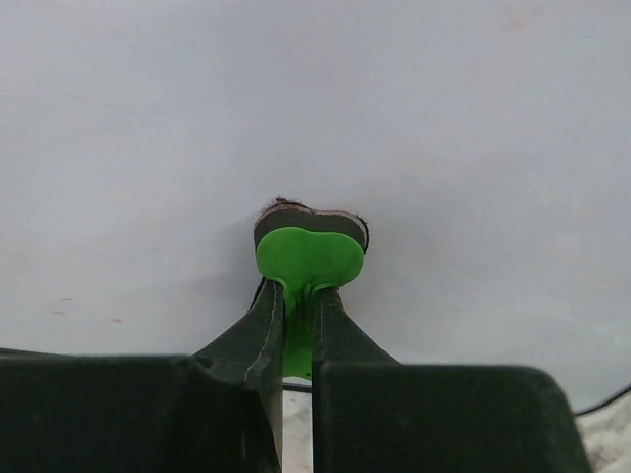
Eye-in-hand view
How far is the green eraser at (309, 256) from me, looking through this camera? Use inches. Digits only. 5.0
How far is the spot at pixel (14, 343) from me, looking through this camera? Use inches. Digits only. 7.4
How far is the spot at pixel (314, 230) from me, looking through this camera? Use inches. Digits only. 5.0
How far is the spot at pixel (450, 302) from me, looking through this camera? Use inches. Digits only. 9.6
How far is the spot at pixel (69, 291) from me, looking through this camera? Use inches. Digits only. 7.7
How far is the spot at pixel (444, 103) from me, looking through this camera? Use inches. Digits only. 7.5
